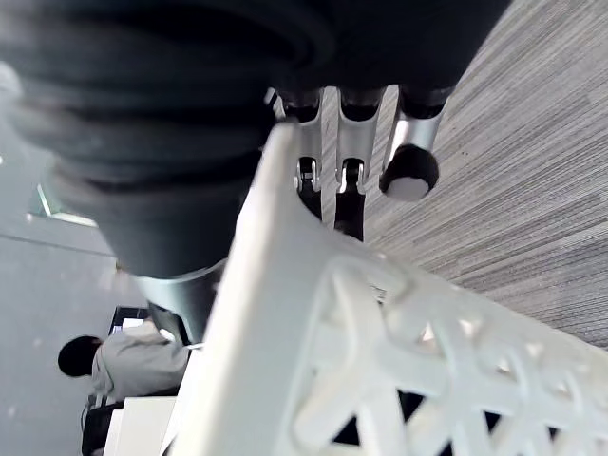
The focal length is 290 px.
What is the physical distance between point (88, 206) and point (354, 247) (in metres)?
0.063

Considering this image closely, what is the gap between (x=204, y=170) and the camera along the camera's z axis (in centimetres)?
6.3

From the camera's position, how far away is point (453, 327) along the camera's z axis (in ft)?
0.192

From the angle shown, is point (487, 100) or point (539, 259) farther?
point (487, 100)

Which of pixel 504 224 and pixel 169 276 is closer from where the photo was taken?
pixel 169 276

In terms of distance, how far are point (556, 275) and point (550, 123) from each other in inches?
13.65

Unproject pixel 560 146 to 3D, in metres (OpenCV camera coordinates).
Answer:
(0.578, -0.199, 0.614)

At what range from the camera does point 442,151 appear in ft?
2.911

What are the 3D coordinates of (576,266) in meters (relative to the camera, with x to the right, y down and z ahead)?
(0.557, 0.057, 0.558)

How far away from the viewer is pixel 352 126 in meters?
0.112

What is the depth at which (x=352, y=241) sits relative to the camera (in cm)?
6.7

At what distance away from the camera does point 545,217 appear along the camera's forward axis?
2.030 ft

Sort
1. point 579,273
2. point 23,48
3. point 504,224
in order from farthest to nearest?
1. point 504,224
2. point 579,273
3. point 23,48

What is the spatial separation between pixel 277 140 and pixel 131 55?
0.096 feet

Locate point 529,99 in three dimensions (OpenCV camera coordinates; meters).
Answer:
(0.569, -0.337, 0.687)

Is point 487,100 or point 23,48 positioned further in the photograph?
point 487,100

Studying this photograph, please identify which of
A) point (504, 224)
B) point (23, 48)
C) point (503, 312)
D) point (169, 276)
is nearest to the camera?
point (23, 48)

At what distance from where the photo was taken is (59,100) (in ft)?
0.174

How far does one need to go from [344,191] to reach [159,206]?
8.4 centimetres

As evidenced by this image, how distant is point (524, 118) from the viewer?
69.0cm

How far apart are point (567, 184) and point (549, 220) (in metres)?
0.081

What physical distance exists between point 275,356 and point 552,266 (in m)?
0.768

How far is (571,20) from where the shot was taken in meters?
0.626
